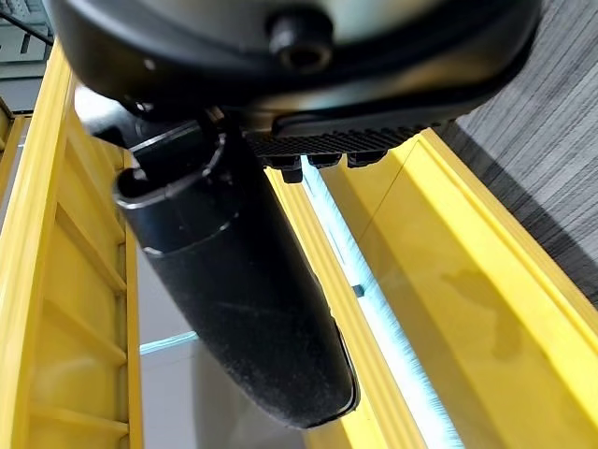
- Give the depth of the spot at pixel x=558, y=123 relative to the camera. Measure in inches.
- Roughly 22.5 inches.
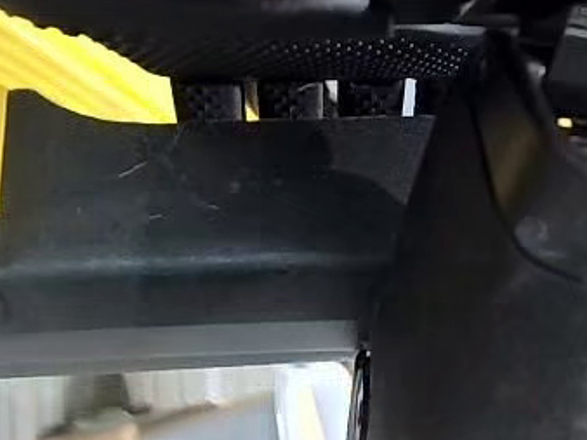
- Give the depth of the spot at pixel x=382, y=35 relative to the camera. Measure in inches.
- Roughly 2.4 inches.
